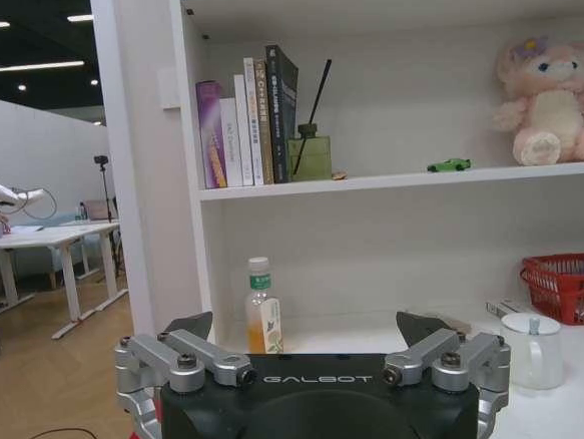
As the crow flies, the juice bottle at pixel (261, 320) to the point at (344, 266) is 0.309 m.
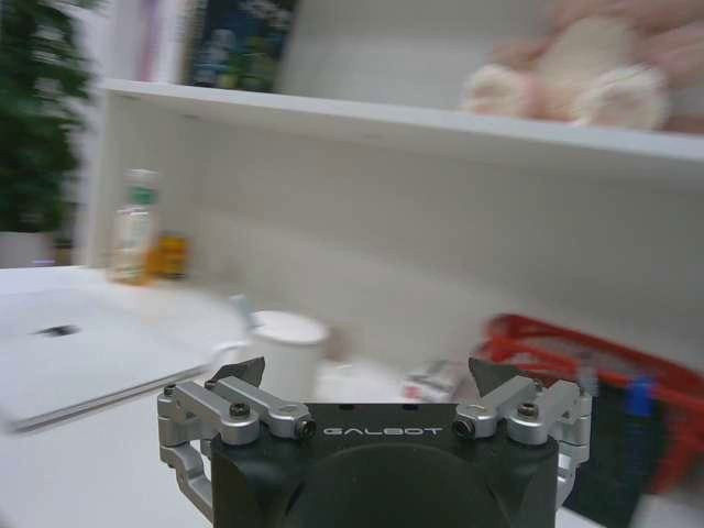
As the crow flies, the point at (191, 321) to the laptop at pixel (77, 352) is 0.215 m.
